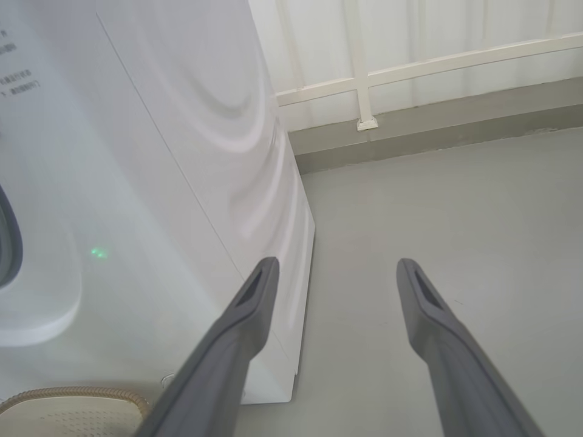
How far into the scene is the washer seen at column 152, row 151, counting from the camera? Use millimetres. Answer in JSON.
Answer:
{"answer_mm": 243}
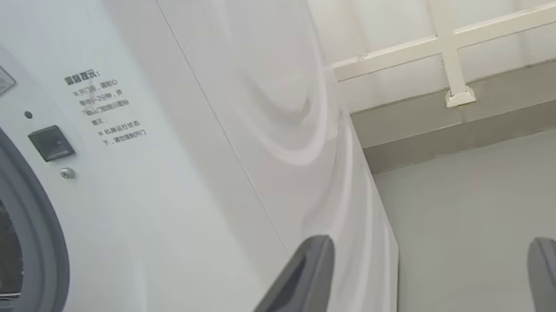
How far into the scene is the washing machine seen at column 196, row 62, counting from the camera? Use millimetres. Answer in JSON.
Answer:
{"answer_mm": 379}
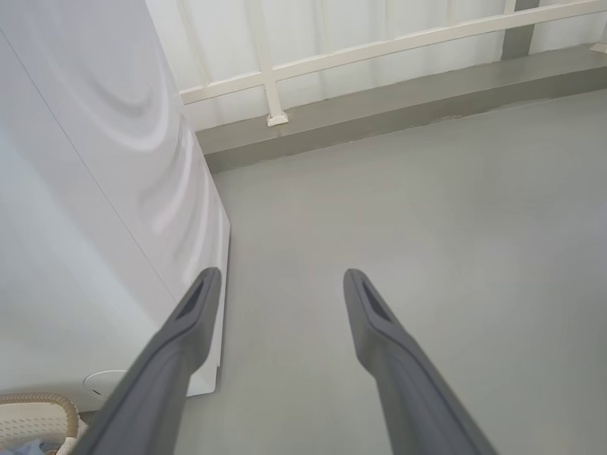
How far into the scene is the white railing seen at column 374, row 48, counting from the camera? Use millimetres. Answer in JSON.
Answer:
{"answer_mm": 1063}
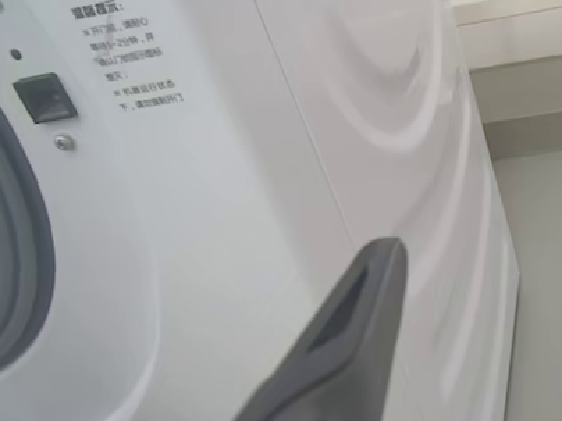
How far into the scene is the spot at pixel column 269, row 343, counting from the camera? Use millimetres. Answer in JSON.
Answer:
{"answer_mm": 383}
